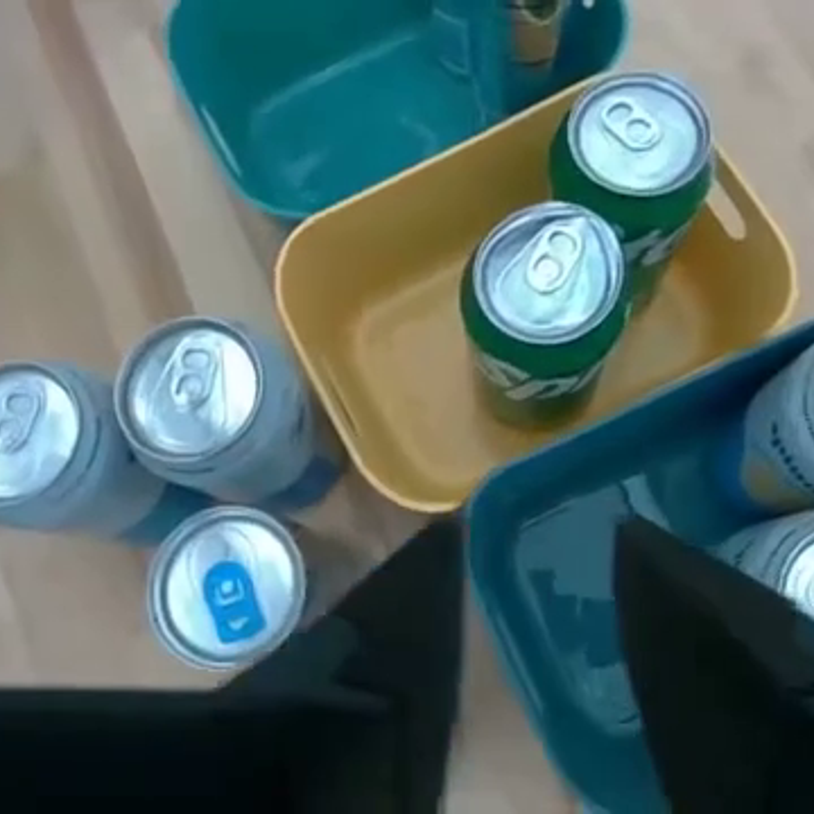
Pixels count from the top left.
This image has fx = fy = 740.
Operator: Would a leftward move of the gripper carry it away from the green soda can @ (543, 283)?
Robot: yes
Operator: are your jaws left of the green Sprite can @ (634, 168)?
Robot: yes
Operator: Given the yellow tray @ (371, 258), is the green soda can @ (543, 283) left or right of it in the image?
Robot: right
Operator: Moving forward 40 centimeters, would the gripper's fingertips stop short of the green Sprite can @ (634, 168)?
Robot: no
